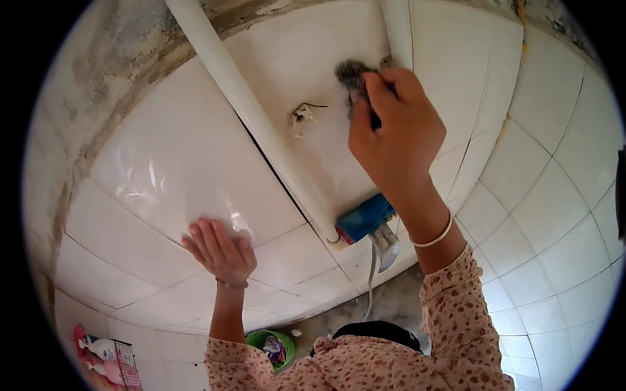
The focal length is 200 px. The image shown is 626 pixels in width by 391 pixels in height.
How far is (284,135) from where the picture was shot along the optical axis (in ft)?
0.647

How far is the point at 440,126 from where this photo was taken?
156 millimetres

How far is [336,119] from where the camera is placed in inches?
8.44

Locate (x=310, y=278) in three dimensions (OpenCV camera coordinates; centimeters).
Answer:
(-5.2, 26.1, 59.3)

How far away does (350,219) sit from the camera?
351 millimetres

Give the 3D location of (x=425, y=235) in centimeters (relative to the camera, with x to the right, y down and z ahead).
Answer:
(11.5, 4.7, 21.4)

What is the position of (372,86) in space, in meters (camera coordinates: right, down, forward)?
(0.039, -0.094, 0.152)

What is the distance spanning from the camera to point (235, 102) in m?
0.141

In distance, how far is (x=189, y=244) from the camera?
25.0 cm

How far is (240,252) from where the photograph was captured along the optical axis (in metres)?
0.299

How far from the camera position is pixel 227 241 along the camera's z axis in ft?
0.879

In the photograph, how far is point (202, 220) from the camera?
23.4 cm
